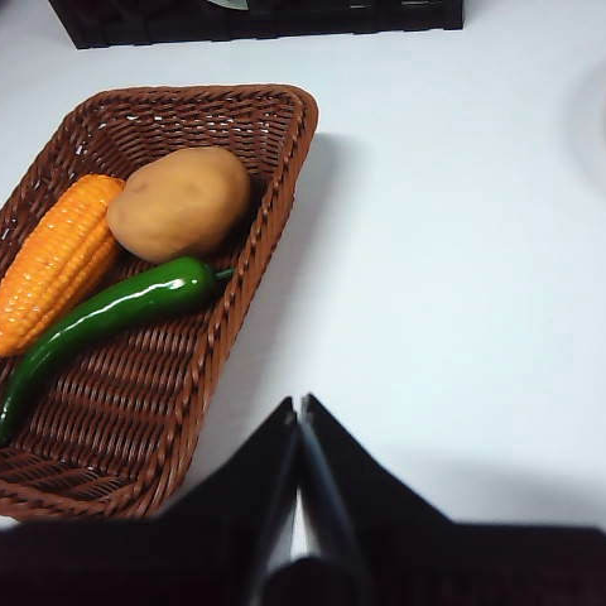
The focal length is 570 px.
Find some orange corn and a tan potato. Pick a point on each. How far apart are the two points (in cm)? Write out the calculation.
Orange corn: pixel (67, 253), depth ≈ 34.5 cm
Tan potato: pixel (179, 205), depth ≈ 32.9 cm
Difference in the image plane ≈ 7.6 cm
Depth difference = 34.5 − 32.9 = 1.6 cm
Total distance = √(difference in the image plane² + depth difference²) = √(7.6² + 1.6²) = 7.8 cm
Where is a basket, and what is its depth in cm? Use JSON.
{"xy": [104, 447], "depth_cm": 31.2}
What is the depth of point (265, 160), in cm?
39.9
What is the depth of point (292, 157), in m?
0.339
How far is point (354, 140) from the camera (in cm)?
43.1
